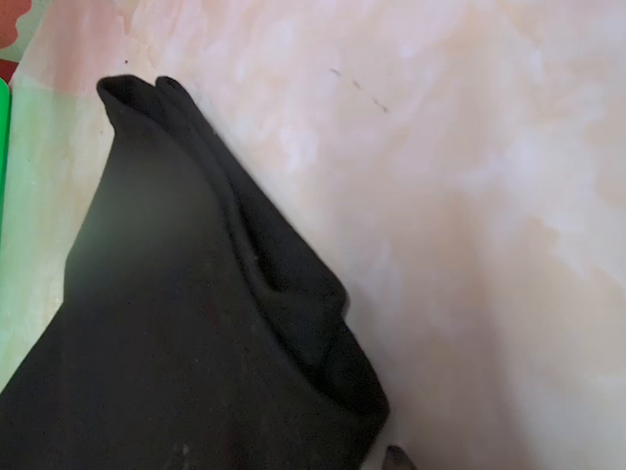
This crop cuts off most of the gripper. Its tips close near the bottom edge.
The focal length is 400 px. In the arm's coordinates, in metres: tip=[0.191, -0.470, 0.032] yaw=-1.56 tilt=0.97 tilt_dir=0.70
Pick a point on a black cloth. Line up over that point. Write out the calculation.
Black cloth: at (199, 352)
Where the gripper would land: (325, 453)
Gap right in the image ≈ -0.052 m
Gap up in the image ≈ 0.023 m
Image right, in the arm's axes = (cos(yaw), sin(yaw)) = (cos(-1.56), sin(-1.56)) = (0.011, -1.000)
Image up, in the arm's axes = (-sin(yaw), cos(yaw)) = (1.000, 0.011)
Move = gap right × image right + gap up × image up = -0.052 × (0.011, -1.000) + 0.023 × (1.000, 0.011) = (0.022, 0.052) m
Target = tip + move = (0.191, -0.470) + (0.022, 0.052) = (0.213, -0.418) m
Length of the move = √(0.022² + 0.052²) = 0.056 m
Already lined up (within 0.02 m)? 0.056 ≥ 0.02, so no
